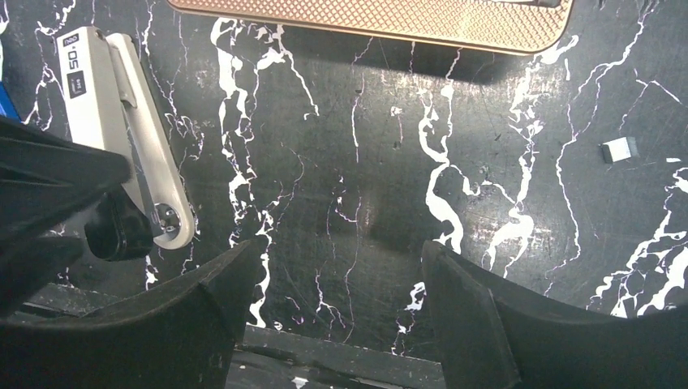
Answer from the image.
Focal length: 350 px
lens-to-surface at (340,361) distance (cm): 25.5
depth order the surface at (502,40) vs the surface at (419,179) - farther: surface at (419,179)
estimated 3D distance, the surface at (197,90) to the surface at (340,361) (cm): 21.6
camera-to-surface at (513,146) distance (cm): 20.3
less depth (the surface at (535,164) vs the surface at (197,90)): surface at (535,164)
the surface at (105,123)–the surface at (419,179) distance (cm): 19.3
the surface at (105,123) range from camera (cm): 21.0
